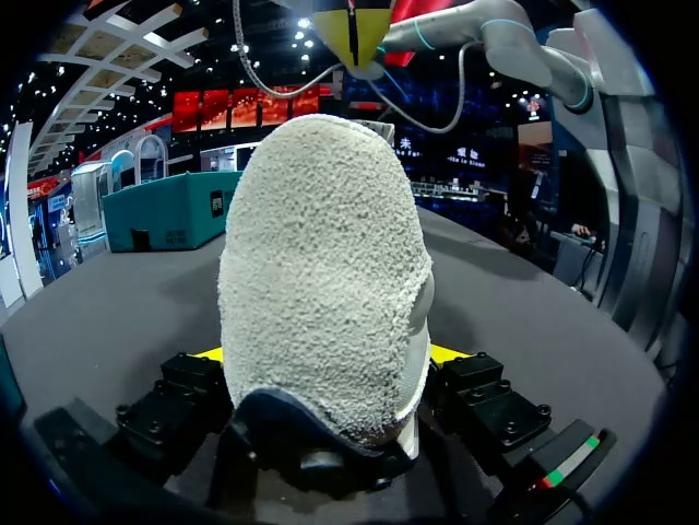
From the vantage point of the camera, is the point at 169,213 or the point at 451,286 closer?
the point at 451,286

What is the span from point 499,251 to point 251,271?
18.27 inches

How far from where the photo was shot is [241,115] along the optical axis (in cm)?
375.9

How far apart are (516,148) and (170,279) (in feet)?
12.456

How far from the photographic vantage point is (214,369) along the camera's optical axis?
0.065m

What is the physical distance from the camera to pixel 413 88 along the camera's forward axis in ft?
6.792

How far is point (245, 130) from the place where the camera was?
3.897 m

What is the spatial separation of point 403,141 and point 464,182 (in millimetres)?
905

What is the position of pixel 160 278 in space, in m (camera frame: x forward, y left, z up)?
(0.250, 0.255, -0.023)

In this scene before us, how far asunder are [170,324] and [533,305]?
0.376 m

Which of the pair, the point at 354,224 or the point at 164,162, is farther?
the point at 164,162

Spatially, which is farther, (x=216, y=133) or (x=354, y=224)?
(x=216, y=133)

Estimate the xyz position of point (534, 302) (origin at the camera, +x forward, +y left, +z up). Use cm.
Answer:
(19.8, -22.5, -4.7)

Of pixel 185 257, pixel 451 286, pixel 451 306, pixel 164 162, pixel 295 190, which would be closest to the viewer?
pixel 295 190

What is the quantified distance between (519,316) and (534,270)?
180mm

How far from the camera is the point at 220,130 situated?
148.89 inches

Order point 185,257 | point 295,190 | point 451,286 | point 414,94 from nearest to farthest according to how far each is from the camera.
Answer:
point 295,190 < point 451,286 < point 185,257 < point 414,94

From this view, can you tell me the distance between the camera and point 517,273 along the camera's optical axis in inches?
10.82

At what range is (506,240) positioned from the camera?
2.708 m

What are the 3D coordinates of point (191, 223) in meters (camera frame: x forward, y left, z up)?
(0.350, 0.271, 0.069)

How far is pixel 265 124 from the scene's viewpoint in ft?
12.908

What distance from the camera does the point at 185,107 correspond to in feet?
11.058

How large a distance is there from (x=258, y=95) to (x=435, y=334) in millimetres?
5255
